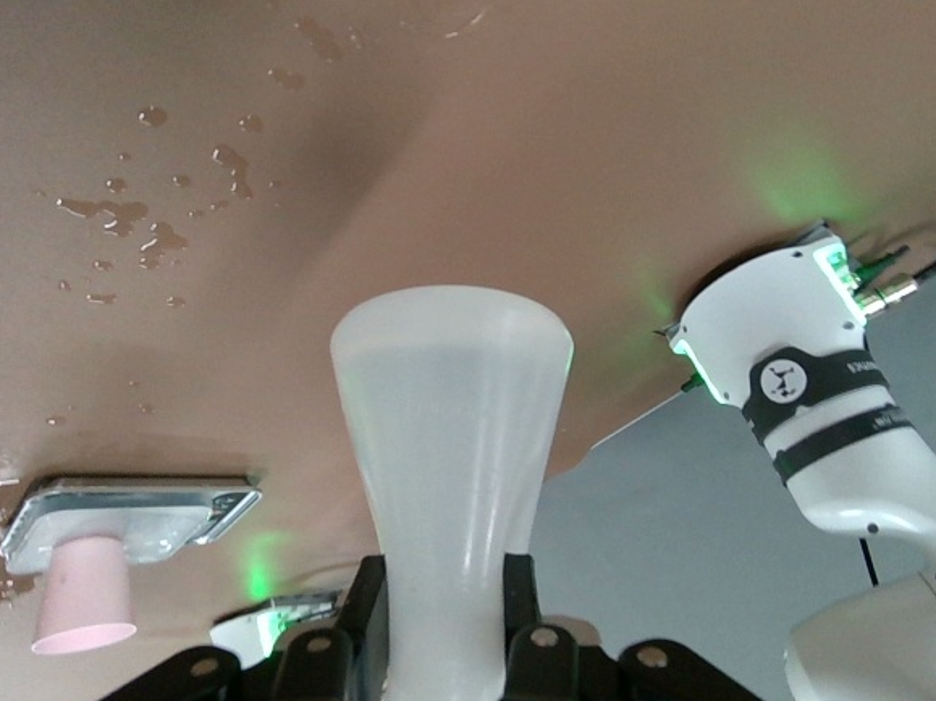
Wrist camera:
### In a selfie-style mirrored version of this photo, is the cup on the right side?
yes

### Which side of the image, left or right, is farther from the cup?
right

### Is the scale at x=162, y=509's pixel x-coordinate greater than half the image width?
no

